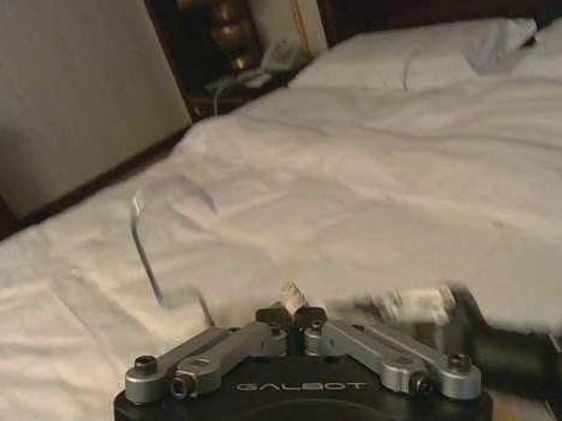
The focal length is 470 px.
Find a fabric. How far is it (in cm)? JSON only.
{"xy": [432, 56], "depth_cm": 156.6}
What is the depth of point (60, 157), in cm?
337.0
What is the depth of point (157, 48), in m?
3.69
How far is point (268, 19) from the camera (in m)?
2.62
